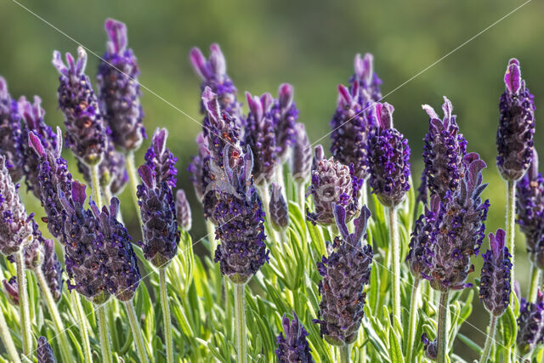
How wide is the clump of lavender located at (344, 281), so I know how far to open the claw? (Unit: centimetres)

~1.4 cm

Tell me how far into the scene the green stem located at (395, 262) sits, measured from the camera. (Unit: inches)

~14.0 in

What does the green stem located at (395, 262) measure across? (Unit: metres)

~0.003 m

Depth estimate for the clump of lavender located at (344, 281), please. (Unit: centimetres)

~30.4 cm

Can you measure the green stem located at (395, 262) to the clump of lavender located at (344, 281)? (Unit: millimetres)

~55 mm

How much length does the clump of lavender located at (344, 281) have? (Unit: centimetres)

~4.1 cm

